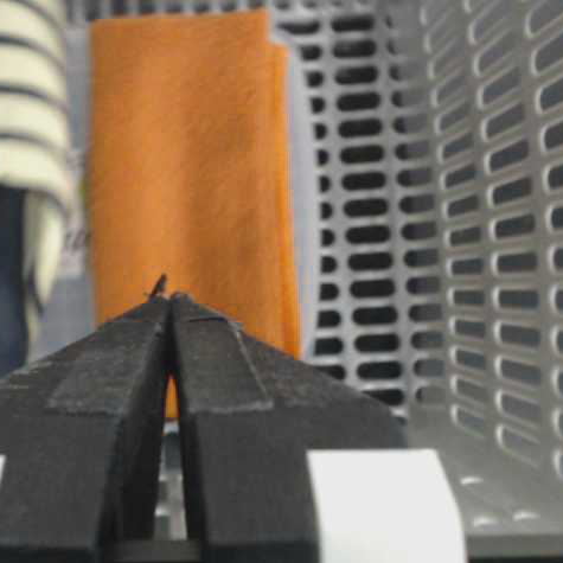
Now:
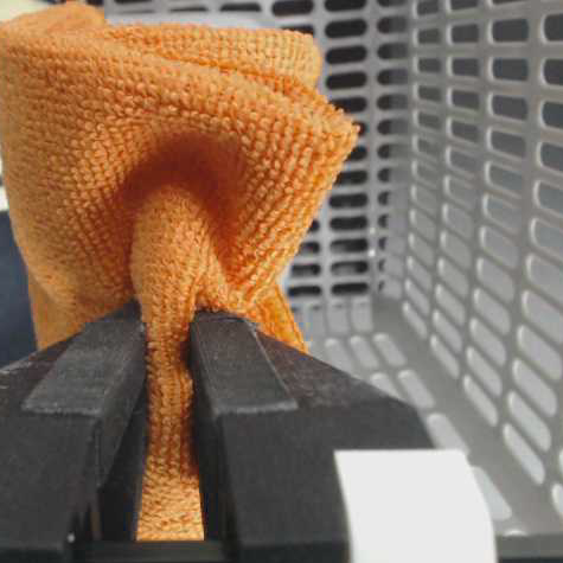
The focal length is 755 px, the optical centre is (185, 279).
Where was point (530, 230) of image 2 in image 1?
out of view
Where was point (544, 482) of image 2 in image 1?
out of view
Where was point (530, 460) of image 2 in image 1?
out of view
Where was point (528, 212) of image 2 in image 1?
out of view
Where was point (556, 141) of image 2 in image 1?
out of view
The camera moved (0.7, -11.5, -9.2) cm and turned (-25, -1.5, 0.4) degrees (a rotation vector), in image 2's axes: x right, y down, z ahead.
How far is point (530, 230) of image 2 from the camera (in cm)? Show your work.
Same point in image 1: out of view, so can't triangulate
Depth by eye ≈ 31.7 cm
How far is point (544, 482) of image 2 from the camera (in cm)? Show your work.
Same point in image 1: out of view, so can't triangulate
Depth by eye ≈ 31.2 cm
